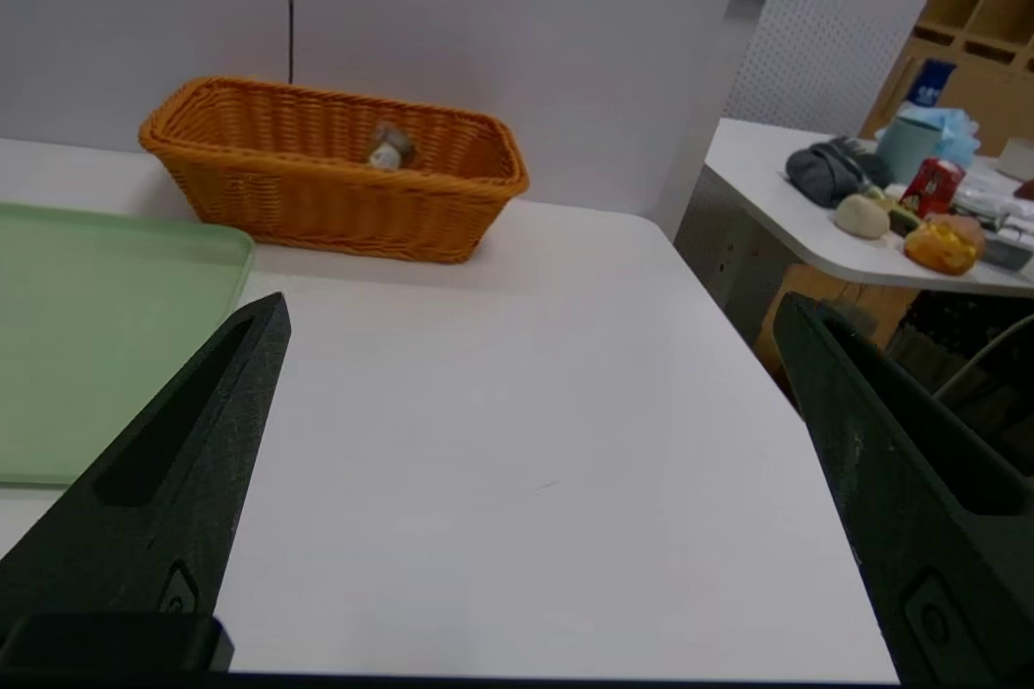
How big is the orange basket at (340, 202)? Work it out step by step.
Physical span ≈ 26.1 cm
Edge pixels: (141, 143), (510, 197)
Apparent span = sqrt((510 - 141)^2 + (197 - 143)^2) = 373 px
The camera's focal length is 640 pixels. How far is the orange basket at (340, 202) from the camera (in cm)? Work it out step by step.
Distance = focal length * physical span / apparent span = 640 * 26.1 / 373 = 44.8 cm
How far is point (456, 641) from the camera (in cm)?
27.0
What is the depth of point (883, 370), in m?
0.093
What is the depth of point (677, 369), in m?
0.465
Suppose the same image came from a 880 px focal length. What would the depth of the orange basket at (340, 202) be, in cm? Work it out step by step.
Distance = focal length * physical span / apparent span = 880 * 26.1 / 373 = 61.6 cm
